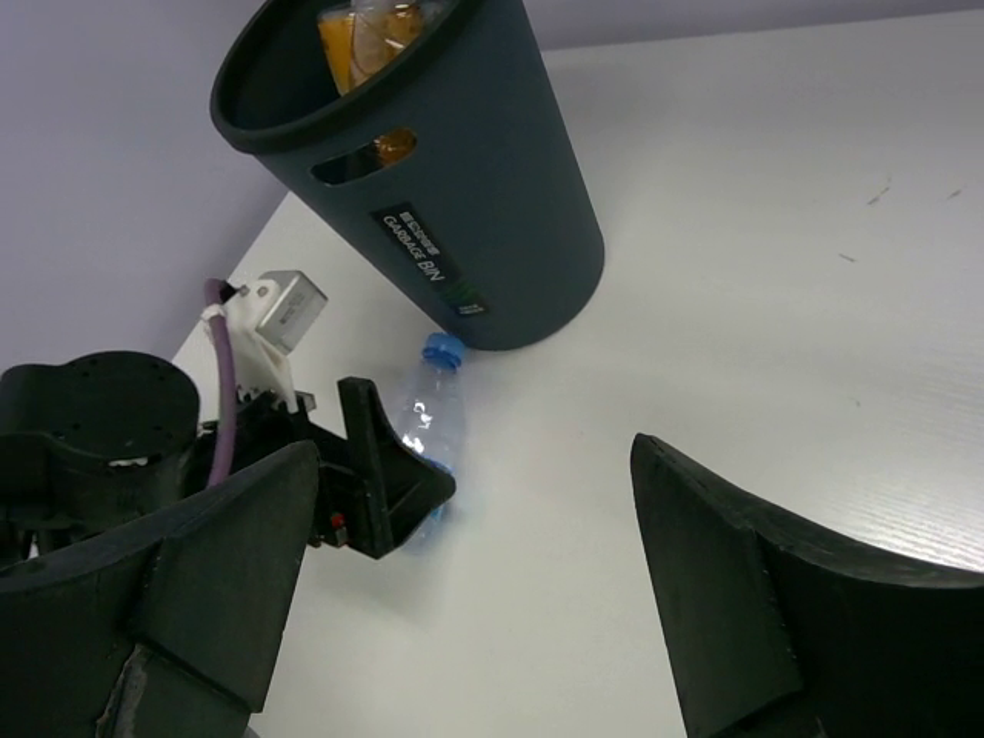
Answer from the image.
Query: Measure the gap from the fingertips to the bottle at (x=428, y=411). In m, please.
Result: 0.349 metres.
